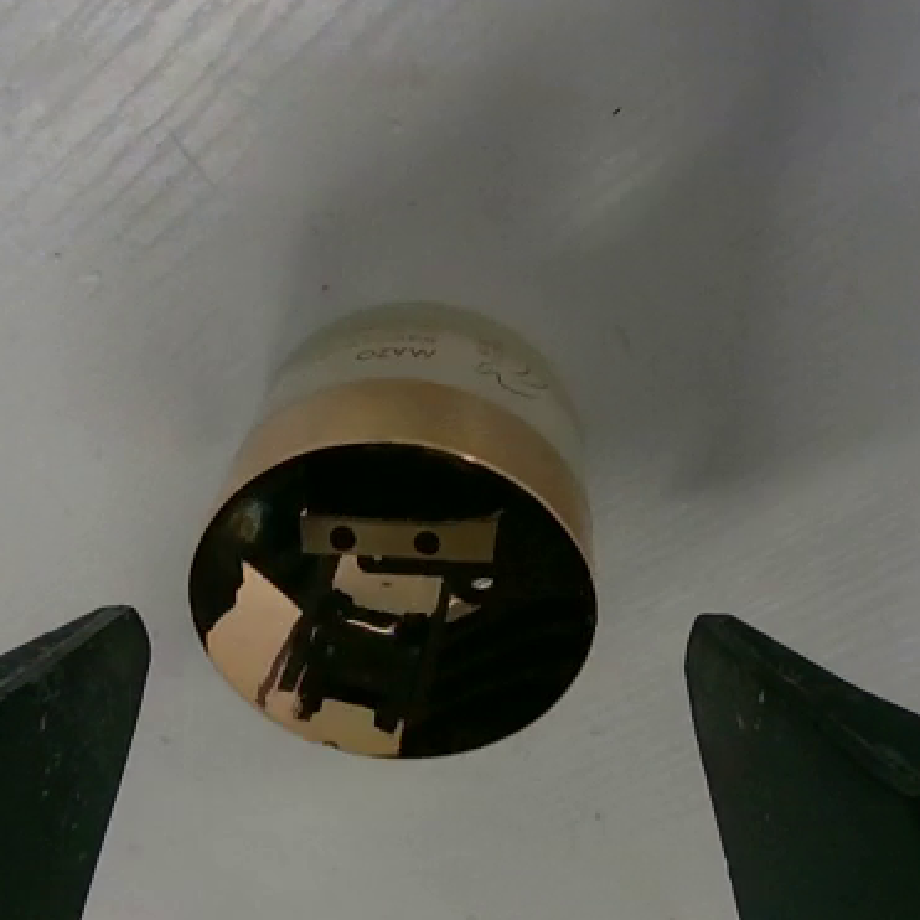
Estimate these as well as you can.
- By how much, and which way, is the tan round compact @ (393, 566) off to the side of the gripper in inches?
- 0.1 in left
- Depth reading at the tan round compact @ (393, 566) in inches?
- 5.1 in
